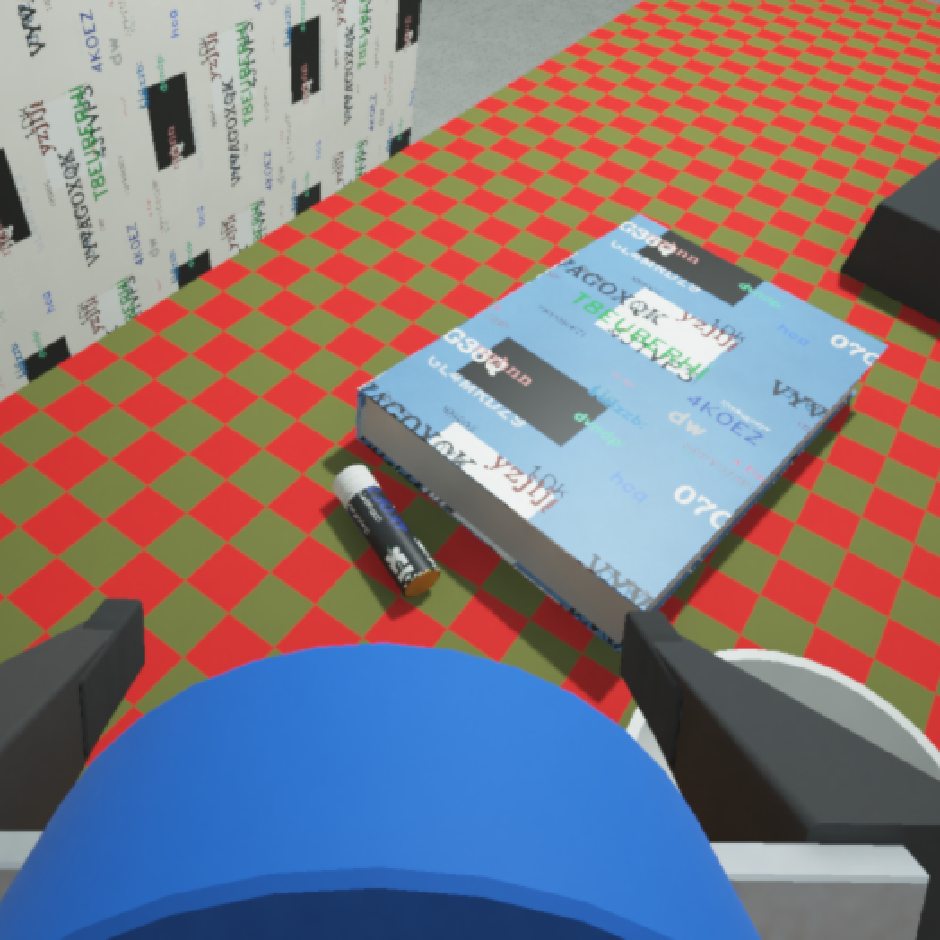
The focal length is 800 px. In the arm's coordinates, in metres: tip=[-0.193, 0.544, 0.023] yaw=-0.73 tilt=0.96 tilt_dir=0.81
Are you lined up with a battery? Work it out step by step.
Battery: pixel (386, 531)
Going straight down, the gripper lands at: (371, 763)
Offset right in the image ≈ 0.002 m
Offset up in the image ≈ 0.071 m
Image right, in the arm's axes = (cos(yaw), sin(yaw)) = (cos(-0.73), sin(-0.73)) = (0.745, -0.667)
Image up, in the arm's axes = (-sin(yaw), cos(yaw)) = (0.667, 0.745)
Move = offset right * image right + offset up * image up = 0.002 * (0.745, -0.667) + 0.071 * (0.667, 0.745) = (0.049, 0.052) m
New position = tip + move = (-0.193, 0.544) + (0.049, 0.052) = (-0.144, 0.596) m
Length of the move = sqrt(0.049^2 + 0.052^2) = 0.071 m
Lined up (within 0.02 m)? 0.071 >= 0.02, so no
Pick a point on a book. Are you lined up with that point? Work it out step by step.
Book: pixel (616, 415)
Going straight down, the gripper lands at: (371, 763)
Offset right in the image ≈ 0.084 m
Offset up in the image ≈ 0.119 m
Image right, in the arm's axes = (cos(yaw), sin(yaw)) = (cos(-0.73), sin(-0.73)) = (0.745, -0.667)
Image up, in the arm's axes = (-sin(yaw), cos(yaw)) = (0.667, 0.745)
Move = offset right * image right + offset up * image up = 0.084 * (0.745, -0.667) + 0.119 * (0.667, 0.745) = (0.142, 0.033) m
New position = tip + move = (-0.193, 0.544) + (0.142, 0.033) = (-0.051, 0.577) m
Length of the move = sqrt(0.142^2 + 0.033^2) = 0.146 m
Lined up (within 0.02 m)? 0.146 >= 0.02, so no
